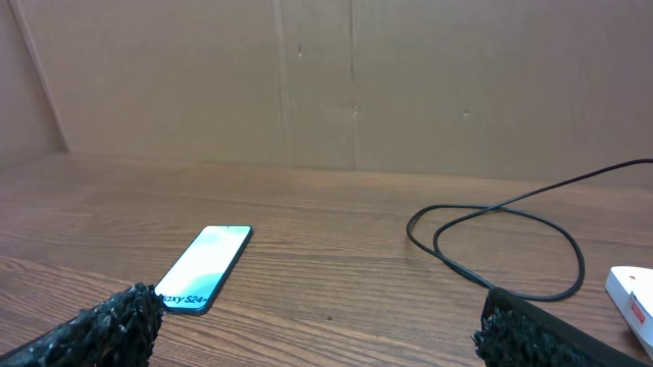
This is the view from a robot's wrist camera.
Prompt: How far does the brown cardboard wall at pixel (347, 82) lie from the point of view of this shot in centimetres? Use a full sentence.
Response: Judging by eye, the brown cardboard wall at pixel (347, 82) is 59.6 centimetres from the camera.

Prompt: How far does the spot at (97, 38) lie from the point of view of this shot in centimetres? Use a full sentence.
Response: Judging by eye, the spot at (97, 38) is 73.7 centimetres from the camera.

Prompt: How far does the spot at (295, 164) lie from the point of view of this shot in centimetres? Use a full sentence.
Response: Judging by eye, the spot at (295, 164) is 69.8 centimetres from the camera.

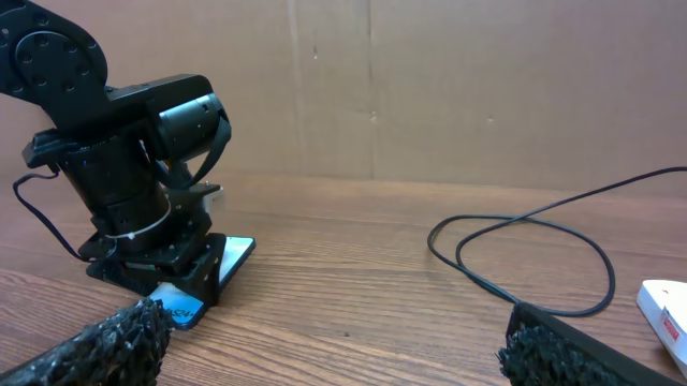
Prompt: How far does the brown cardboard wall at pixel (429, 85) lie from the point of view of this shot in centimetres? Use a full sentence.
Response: Judging by eye, the brown cardboard wall at pixel (429, 85) is 56.2 centimetres from the camera.

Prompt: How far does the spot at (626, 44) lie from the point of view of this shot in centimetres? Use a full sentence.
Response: Judging by eye, the spot at (626, 44) is 46.0 centimetres from the camera.

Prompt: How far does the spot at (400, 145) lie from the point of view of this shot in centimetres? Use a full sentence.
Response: Judging by eye, the spot at (400, 145) is 61.6 centimetres from the camera.

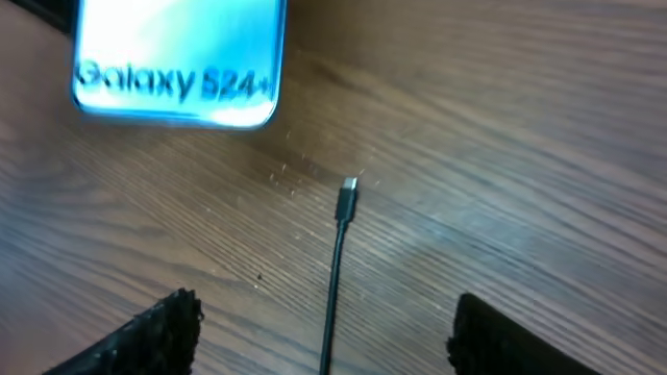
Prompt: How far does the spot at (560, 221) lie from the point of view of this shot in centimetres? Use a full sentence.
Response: Judging by eye, the spot at (560, 221) is 18.3 centimetres from the camera.

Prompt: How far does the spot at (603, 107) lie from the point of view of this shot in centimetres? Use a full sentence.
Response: Judging by eye, the spot at (603, 107) is 19.2 centimetres from the camera.

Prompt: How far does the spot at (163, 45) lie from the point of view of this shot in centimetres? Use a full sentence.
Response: Judging by eye, the spot at (163, 45) is 11.6 centimetres from the camera.

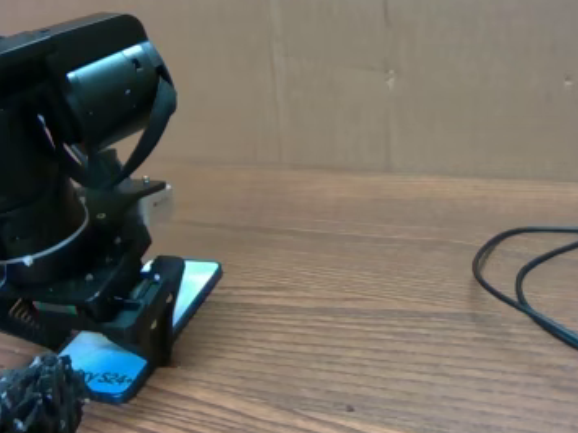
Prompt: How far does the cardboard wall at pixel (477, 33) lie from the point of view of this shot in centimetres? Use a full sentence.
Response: Judging by eye, the cardboard wall at pixel (477, 33) is 53.7 centimetres from the camera.

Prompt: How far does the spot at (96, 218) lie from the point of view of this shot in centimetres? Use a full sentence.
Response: Judging by eye, the spot at (96, 218) is 32.8 centimetres from the camera.

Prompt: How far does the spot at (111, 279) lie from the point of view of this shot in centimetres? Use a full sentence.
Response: Judging by eye, the spot at (111, 279) is 32.0 centimetres from the camera.

